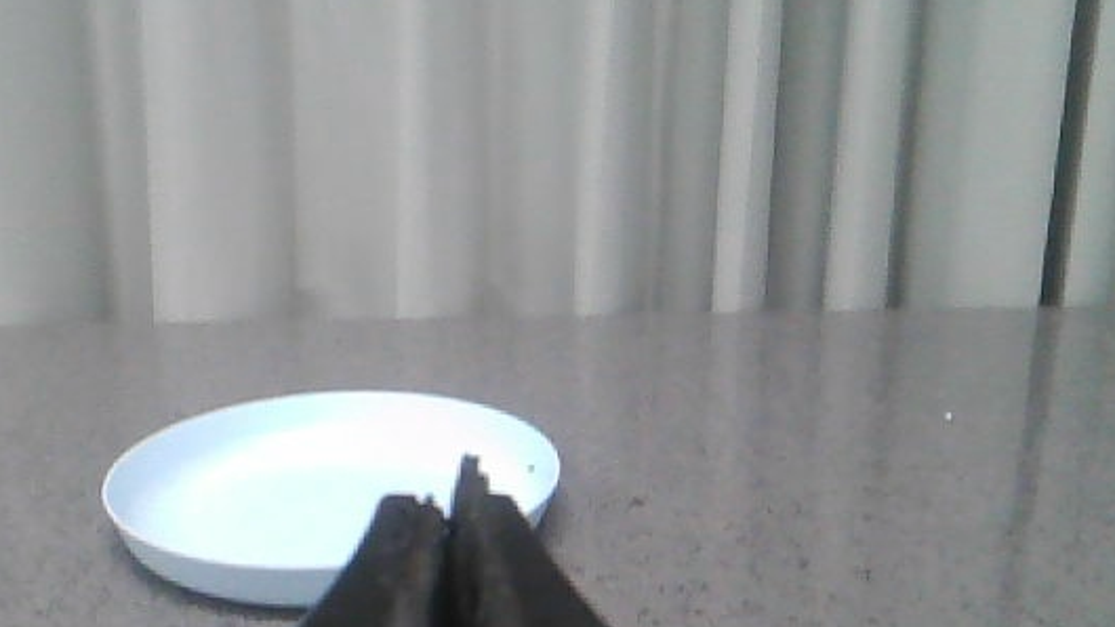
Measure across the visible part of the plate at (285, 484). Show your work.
Actual size ≈ 18.5 cm
Opposite edges: (126, 545), (542, 432)
Apparent size = √((542 - 126)² + (545 - 432)²) = 431 px
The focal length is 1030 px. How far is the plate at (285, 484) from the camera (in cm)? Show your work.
Distance from the camera = focal length × actual size / apparent size = 1030 × 18.5 / 431 = 44.2 cm
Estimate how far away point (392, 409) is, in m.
0.515
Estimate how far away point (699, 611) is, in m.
0.352
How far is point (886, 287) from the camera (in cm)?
80.1
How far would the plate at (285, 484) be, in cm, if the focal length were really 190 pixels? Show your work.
Distance from the camera = focal length × actual size / apparent size = 190 × 18.5 / 431 = 8.2 cm
